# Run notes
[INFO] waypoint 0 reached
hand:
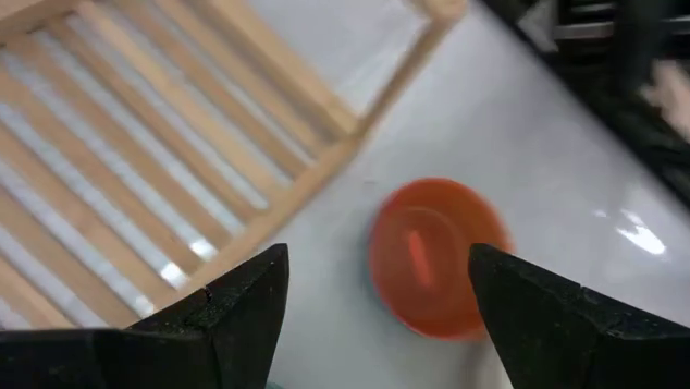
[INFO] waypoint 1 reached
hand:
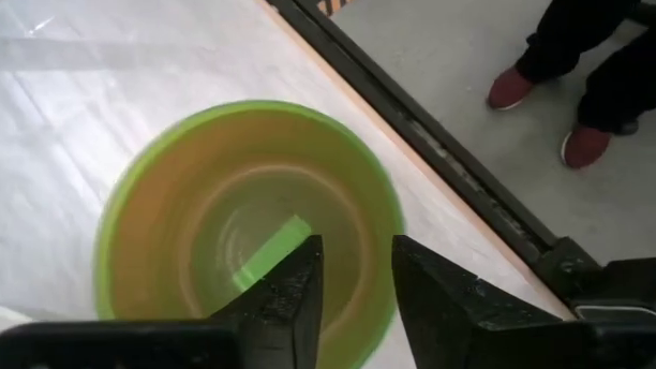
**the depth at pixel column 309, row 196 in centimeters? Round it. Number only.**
16

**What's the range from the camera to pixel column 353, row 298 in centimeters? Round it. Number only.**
15

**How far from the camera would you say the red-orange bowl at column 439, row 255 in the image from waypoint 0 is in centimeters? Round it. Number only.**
31

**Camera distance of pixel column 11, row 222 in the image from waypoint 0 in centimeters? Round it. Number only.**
23

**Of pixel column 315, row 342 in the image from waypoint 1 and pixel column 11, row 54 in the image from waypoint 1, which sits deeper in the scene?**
pixel column 11, row 54 in the image from waypoint 1

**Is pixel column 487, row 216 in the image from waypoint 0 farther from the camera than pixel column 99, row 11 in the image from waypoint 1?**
Yes.

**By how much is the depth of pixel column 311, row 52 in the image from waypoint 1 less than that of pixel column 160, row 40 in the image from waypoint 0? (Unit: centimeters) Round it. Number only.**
8

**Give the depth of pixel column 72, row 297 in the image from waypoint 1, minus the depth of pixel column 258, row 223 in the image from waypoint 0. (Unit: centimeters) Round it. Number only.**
-9

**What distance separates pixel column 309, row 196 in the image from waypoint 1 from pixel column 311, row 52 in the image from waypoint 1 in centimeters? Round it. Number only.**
10

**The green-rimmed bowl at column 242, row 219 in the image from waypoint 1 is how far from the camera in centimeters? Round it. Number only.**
16

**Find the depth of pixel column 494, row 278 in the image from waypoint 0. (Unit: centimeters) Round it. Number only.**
9

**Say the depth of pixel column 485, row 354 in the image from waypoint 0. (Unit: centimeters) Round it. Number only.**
30

